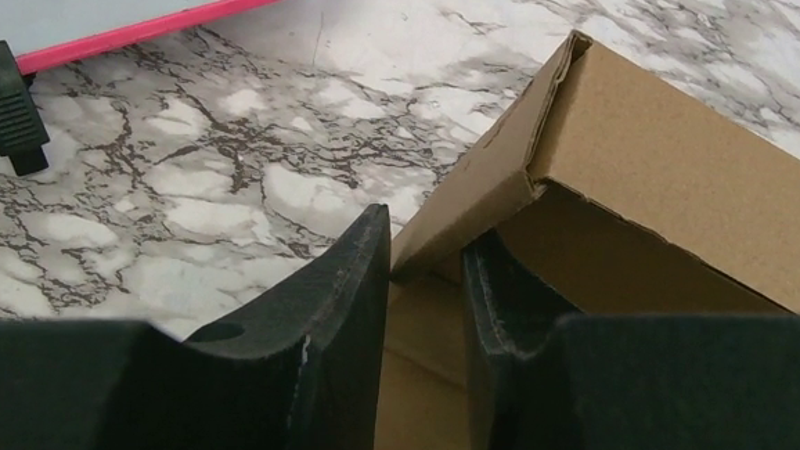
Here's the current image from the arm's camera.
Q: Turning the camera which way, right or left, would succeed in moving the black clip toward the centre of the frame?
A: left
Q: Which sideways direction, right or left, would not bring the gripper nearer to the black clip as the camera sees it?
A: right
